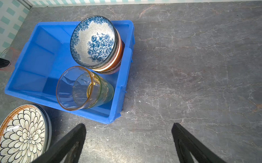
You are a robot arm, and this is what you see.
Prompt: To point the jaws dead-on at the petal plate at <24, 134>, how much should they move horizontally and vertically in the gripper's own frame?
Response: left 35.9 cm, then down 21.8 cm

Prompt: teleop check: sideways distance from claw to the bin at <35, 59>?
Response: left 33.3 cm

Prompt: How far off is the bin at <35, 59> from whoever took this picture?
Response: approximately 33.1 cm

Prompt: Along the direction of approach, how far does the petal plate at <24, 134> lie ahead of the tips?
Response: approximately 14.3 cm

